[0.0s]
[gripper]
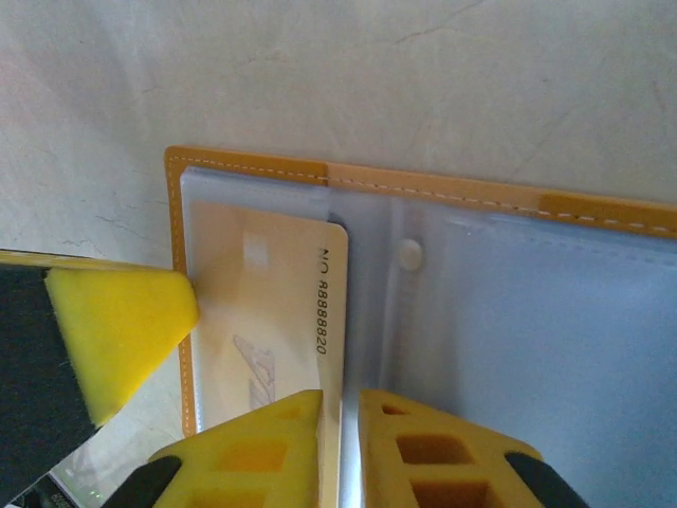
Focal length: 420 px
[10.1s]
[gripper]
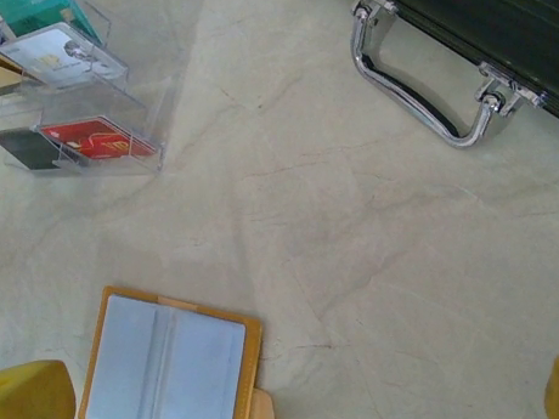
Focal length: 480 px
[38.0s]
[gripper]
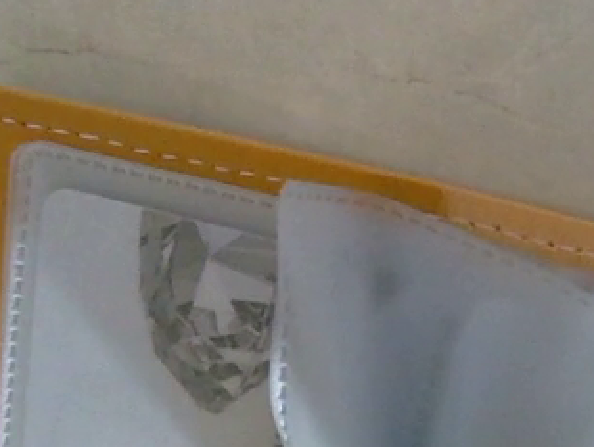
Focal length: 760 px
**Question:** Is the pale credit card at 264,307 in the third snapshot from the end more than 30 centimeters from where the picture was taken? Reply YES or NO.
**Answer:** NO.

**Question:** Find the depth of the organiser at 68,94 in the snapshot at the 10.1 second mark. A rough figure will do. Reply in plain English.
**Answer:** I'd estimate 39 centimeters.

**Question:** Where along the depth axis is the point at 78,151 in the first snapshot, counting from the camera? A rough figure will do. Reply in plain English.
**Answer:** 16 centimeters, roughly.

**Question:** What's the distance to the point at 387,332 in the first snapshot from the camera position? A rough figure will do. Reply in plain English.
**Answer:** About 9 centimeters.

